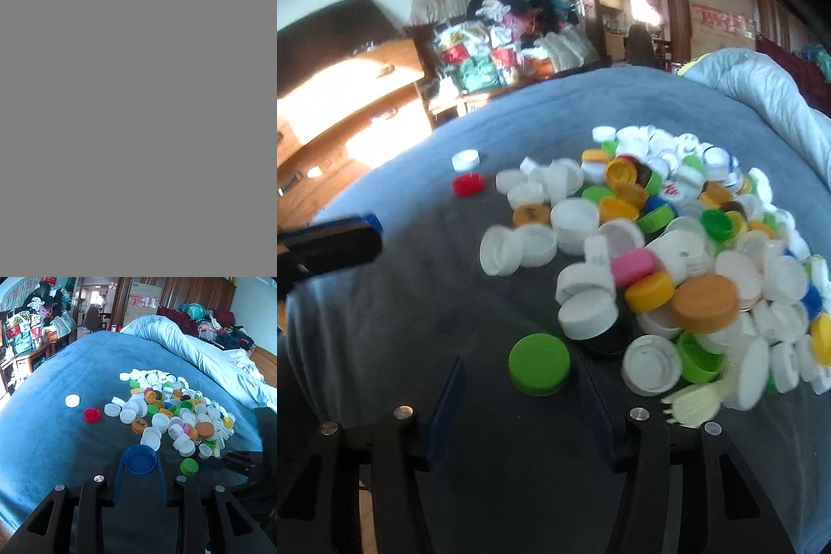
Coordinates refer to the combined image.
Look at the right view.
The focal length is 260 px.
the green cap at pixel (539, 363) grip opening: 2.9cm
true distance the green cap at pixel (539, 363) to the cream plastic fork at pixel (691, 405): 8.1cm
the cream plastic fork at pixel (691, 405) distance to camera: 9.9cm
